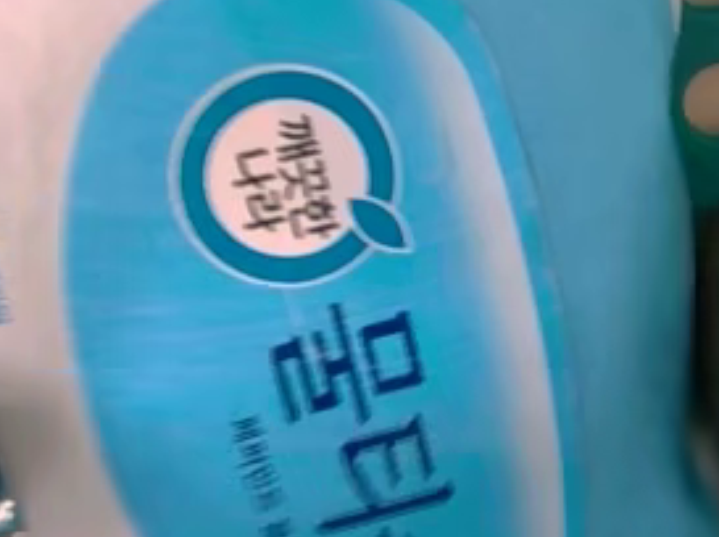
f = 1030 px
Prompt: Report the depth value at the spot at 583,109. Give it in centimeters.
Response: 9 centimeters

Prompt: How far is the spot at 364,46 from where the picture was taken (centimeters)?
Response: 9 centimeters

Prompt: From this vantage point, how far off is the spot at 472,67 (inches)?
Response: 4 inches

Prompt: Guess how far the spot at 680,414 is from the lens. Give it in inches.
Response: 4 inches

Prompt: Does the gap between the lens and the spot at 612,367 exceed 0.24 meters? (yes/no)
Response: No

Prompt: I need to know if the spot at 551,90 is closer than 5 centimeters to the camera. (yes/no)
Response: No

